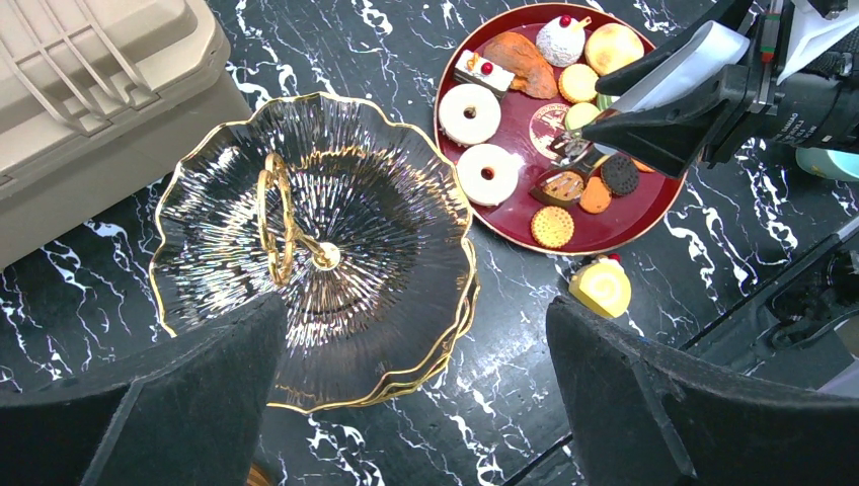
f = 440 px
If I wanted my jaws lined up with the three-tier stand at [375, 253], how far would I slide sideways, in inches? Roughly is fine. 1 inch to the left
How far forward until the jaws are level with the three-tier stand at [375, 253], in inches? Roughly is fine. 3 inches
